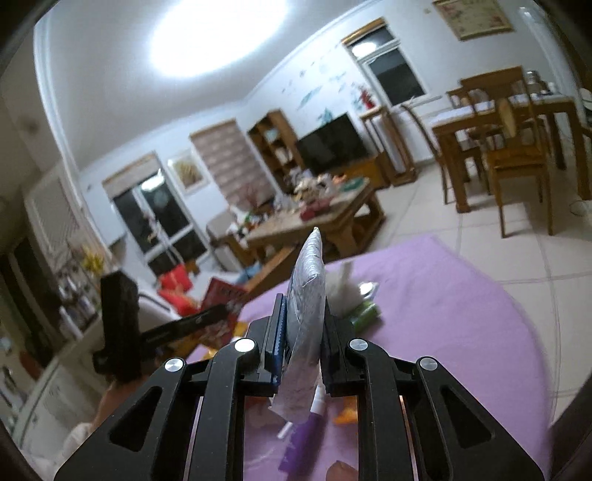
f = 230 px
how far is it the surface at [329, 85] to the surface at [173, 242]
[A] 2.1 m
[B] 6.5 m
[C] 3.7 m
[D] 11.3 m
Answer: C
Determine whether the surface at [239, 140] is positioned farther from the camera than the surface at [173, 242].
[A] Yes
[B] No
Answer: A
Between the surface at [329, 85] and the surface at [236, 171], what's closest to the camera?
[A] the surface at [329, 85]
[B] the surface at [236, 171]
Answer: A
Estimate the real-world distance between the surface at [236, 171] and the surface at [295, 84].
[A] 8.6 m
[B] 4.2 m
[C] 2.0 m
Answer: C
